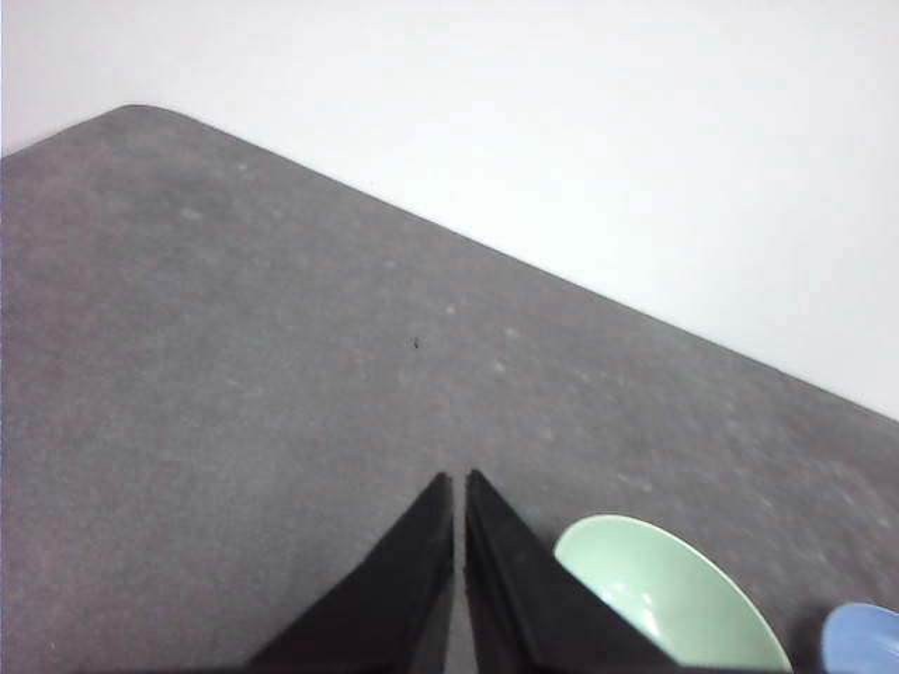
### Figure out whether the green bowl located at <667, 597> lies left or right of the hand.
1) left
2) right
2)

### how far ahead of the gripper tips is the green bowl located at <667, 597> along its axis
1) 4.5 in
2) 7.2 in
2)

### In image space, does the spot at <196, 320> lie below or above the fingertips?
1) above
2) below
1)

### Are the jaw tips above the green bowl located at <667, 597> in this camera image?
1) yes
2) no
1)

